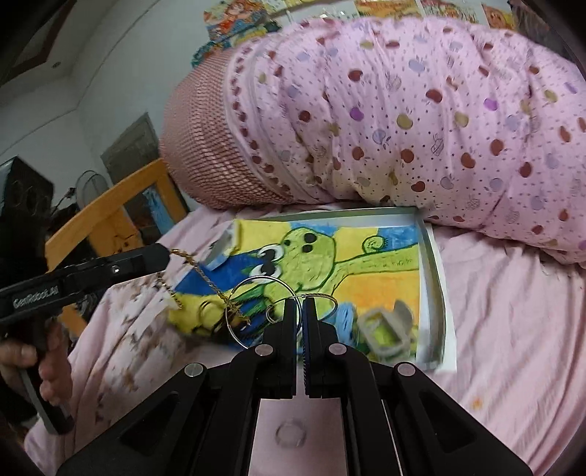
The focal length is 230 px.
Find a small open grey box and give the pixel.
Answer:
[385,330]

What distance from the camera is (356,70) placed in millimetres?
205

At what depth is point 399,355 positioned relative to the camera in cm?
16.7

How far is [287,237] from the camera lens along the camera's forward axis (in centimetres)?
39.6

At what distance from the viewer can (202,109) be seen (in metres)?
0.343

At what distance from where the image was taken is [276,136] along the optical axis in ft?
1.014

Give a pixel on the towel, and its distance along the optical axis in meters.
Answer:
(366,271), 0.295 meters

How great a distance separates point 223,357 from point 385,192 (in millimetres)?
319

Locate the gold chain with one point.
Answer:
(200, 273)

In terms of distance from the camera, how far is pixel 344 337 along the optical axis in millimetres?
194

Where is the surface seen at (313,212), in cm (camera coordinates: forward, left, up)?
(38.1, -3.2, 5.8)

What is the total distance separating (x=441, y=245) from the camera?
0.950 ft

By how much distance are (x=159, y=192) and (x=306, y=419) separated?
2.110 ft

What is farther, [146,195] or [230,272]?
[146,195]

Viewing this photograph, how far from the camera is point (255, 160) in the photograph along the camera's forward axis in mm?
355

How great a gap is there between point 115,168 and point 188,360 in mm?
1995

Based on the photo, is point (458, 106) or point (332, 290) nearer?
point (458, 106)

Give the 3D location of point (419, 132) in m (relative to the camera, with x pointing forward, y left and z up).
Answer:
(0.207, -0.144, 0.133)

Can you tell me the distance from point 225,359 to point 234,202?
36.3 centimetres

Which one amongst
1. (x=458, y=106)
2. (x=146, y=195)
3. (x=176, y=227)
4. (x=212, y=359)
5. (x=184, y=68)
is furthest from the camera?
(x=146, y=195)
